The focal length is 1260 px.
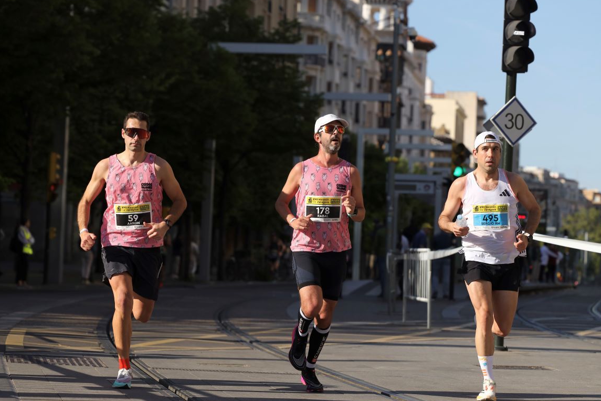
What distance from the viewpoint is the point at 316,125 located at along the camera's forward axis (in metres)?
8.99

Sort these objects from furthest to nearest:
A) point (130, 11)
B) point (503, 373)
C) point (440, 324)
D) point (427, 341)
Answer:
point (130, 11) → point (440, 324) → point (427, 341) → point (503, 373)

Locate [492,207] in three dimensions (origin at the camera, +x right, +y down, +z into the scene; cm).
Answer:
(135, 5, 886)

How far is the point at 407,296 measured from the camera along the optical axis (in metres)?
19.1

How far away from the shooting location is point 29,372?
9405 mm

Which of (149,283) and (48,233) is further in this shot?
(48,233)

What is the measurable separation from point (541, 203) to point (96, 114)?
33816 mm

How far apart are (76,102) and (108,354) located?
17.7 metres

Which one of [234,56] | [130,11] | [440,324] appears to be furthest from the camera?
[234,56]

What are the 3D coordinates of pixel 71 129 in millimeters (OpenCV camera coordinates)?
(-6234, -1937, 34277)

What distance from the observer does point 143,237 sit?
28.4ft

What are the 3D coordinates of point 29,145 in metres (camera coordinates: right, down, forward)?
(-6.37, -1.30, 29.56)

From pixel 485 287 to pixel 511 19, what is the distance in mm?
5129

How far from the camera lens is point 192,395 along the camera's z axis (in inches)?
330

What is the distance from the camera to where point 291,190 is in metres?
9.12

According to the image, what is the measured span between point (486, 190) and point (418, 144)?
53108 mm

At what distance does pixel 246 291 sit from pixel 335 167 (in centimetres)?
2201

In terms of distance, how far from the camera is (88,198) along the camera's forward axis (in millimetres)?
8787

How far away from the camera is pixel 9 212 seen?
5711 cm

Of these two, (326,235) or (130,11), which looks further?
(130,11)

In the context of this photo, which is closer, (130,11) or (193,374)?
(193,374)

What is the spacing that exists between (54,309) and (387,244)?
11.0 meters

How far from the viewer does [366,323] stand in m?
18.1
